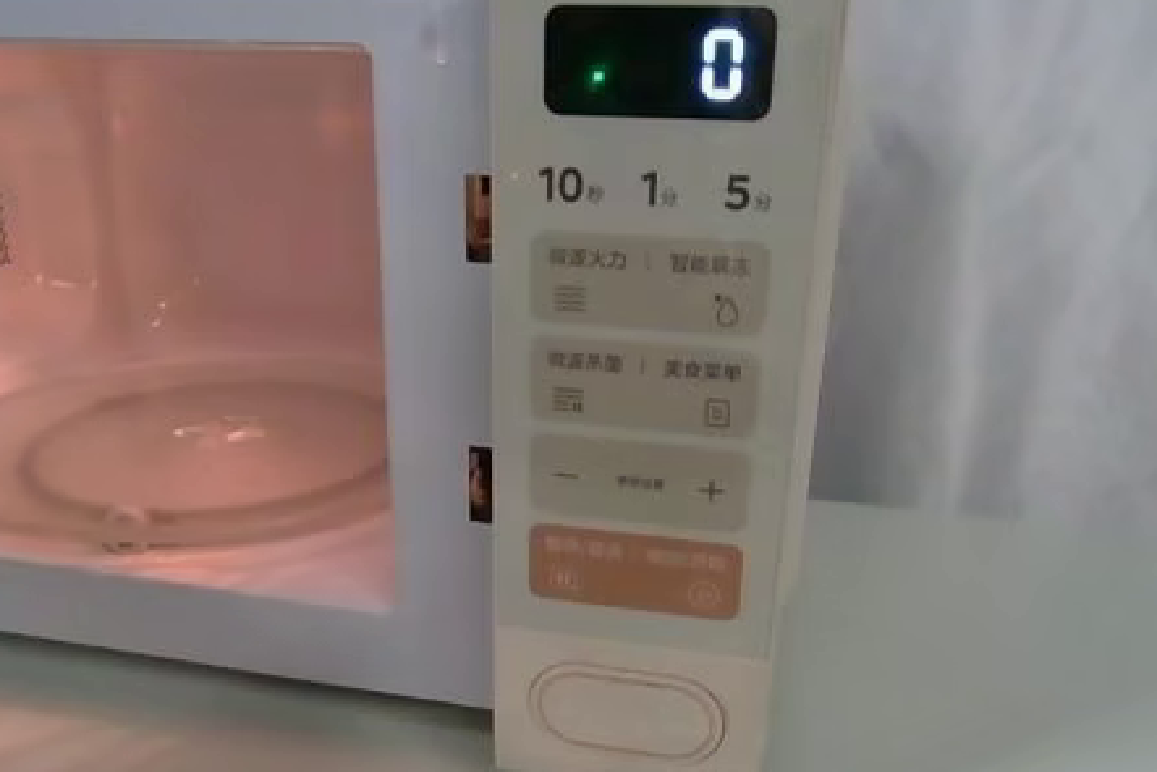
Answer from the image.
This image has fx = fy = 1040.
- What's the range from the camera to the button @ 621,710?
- 30.1 cm
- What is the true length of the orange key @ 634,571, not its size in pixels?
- 5.8 cm
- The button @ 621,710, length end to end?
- 5.7 cm
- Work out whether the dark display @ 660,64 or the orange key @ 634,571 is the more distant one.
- the orange key
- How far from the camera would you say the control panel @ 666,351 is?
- 25.9 cm
